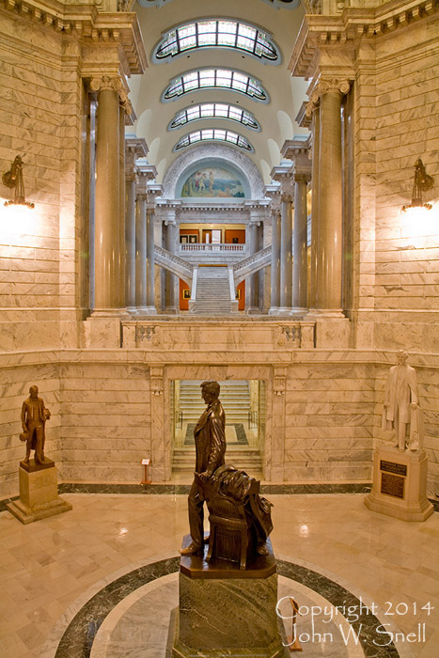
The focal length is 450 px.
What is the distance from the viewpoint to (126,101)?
1308 centimetres

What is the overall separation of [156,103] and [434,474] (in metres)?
21.4

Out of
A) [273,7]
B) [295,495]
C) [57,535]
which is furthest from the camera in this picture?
[273,7]

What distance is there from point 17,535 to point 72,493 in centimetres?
216

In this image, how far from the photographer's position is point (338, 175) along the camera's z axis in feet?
39.6

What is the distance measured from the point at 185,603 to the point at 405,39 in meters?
12.6

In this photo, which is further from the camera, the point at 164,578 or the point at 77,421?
the point at 77,421

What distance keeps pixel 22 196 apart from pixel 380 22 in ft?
31.0

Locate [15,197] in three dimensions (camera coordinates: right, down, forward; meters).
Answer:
(-4.57, -2.94, 10.19)

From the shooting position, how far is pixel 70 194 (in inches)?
447

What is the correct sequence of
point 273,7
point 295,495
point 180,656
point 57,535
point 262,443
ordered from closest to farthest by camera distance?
point 180,656, point 57,535, point 295,495, point 262,443, point 273,7

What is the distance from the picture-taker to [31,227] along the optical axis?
10.9m

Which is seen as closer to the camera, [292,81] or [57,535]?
[57,535]

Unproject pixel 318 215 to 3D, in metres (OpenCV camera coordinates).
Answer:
(2.67, -3.07, 12.31)

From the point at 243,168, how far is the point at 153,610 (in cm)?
3324

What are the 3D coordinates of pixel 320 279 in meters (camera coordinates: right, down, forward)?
(2.69, -1.32, 12.16)

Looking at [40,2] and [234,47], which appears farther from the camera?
[234,47]

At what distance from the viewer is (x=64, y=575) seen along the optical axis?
7074 millimetres

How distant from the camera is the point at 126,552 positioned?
7.80m

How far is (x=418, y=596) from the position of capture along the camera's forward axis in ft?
21.5

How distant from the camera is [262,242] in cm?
3325

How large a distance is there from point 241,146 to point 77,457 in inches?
1134

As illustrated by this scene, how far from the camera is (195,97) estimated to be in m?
27.2
